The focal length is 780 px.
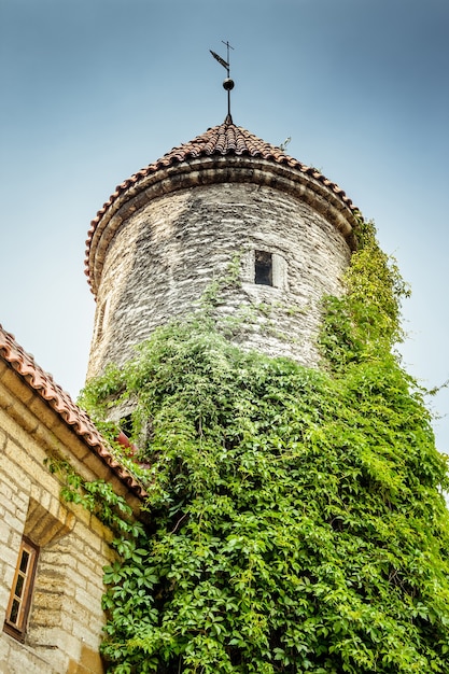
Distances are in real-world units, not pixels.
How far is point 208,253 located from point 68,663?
230 inches

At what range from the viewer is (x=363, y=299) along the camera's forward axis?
422 inches

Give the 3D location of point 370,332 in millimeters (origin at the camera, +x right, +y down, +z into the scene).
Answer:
(1950, -65, 10336)

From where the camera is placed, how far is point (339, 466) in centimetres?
795

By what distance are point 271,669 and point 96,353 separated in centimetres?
573

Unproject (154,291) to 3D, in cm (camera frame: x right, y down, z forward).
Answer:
(-94, -61, 1042)

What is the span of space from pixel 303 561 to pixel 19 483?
2695mm

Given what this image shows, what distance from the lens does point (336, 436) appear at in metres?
8.12

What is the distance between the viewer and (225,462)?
783 centimetres

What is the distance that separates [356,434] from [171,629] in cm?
287

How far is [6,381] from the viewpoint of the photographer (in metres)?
6.08

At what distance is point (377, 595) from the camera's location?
714 cm

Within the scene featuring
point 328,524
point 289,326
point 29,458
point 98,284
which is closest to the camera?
point 29,458

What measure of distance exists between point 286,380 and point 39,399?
3.24 m

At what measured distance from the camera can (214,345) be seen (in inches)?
353

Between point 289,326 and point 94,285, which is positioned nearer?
point 289,326

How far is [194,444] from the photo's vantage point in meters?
7.89

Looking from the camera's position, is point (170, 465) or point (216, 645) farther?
point (170, 465)

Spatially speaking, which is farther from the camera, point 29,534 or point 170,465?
point 170,465

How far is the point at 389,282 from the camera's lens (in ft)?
37.3

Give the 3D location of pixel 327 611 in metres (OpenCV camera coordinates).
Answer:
(0.90, 2.37, 6.73)

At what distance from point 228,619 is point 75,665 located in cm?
132

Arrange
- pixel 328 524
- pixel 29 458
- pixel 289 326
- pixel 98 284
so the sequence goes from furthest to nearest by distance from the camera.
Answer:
1. pixel 98 284
2. pixel 289 326
3. pixel 328 524
4. pixel 29 458
